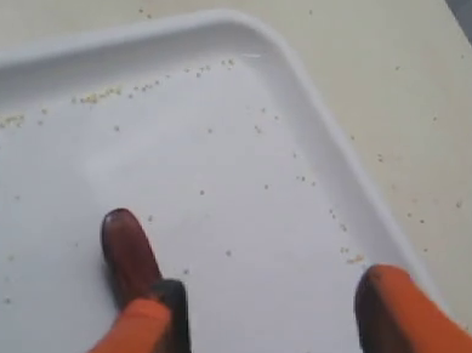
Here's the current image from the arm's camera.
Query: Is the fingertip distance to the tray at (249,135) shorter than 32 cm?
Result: yep
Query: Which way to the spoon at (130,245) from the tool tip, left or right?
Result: left
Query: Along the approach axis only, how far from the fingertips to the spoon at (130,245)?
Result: approximately 6.8 cm
